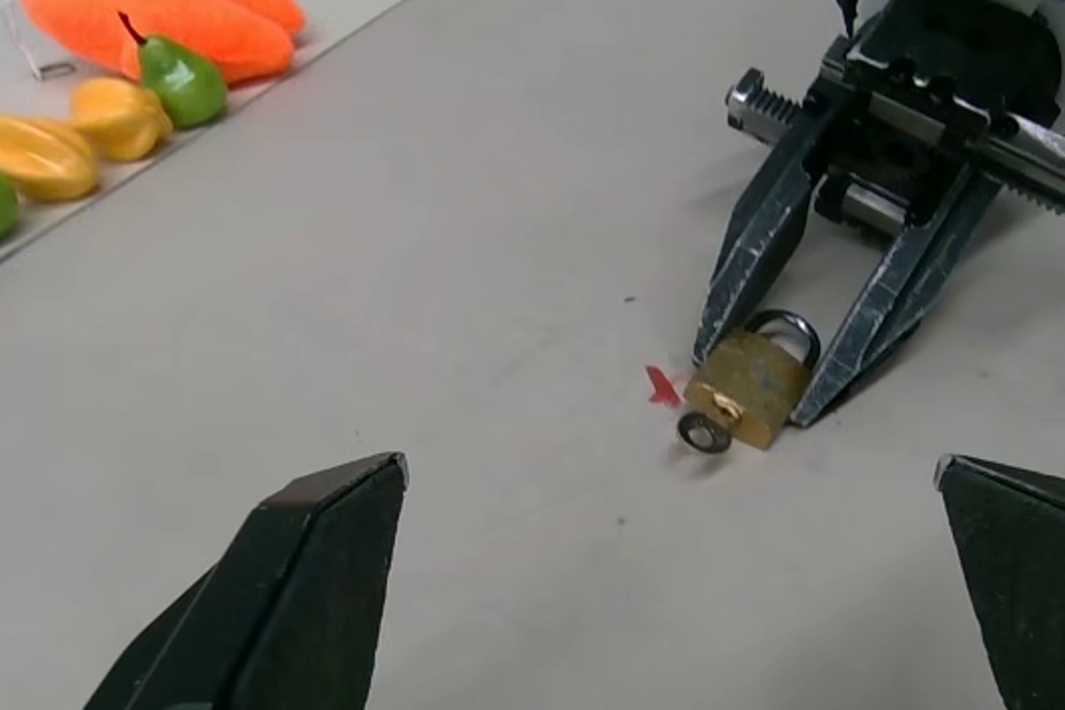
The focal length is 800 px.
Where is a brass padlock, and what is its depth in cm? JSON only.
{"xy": [745, 394], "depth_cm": 18.0}
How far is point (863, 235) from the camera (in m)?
0.225
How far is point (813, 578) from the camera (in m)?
0.153
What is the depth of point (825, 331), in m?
0.203
